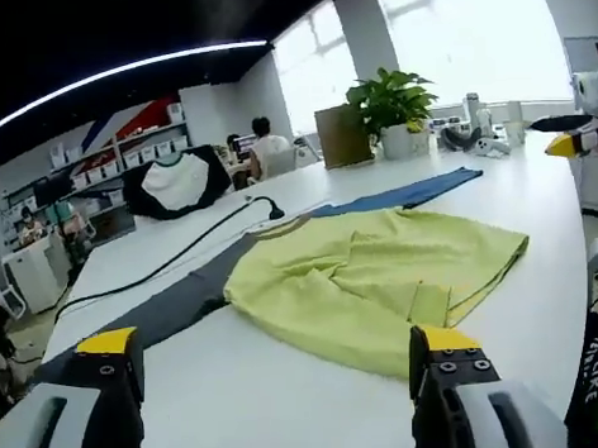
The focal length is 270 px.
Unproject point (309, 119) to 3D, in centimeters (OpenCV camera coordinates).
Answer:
(18.5, -163.2, 395.3)

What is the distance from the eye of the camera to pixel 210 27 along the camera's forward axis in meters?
2.793

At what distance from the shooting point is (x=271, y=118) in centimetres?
476.0

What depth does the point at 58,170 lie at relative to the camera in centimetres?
330.7

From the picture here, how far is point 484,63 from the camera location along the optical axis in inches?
63.11

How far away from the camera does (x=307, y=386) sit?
0.178 m

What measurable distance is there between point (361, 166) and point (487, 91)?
189.5cm

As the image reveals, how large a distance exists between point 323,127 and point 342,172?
235 millimetres

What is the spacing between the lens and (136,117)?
4.216 m

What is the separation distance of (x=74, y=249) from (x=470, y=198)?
4420 millimetres

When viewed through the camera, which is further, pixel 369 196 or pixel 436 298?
pixel 369 196

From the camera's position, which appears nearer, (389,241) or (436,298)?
(436,298)

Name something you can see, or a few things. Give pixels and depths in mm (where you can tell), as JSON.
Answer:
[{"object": "potted plant", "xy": [387, 110], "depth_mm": 916}, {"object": "dark grey cloth strip", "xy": [150, 313], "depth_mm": 321}, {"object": "blue cloth strip", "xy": [402, 191], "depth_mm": 565}, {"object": "yellow-green T-shirt", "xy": [373, 284], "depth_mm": 254}, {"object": "black cable", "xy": [179, 255]}, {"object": "black-and-white shirt", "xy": [175, 181], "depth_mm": 1077}]

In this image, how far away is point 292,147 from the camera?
2904 millimetres

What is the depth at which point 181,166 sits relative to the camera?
43.83 inches

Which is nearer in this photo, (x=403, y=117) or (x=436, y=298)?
(x=436, y=298)

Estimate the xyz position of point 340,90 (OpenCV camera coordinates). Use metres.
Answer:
(0.576, -1.772, 3.214)

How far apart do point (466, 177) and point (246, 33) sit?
418.3 centimetres
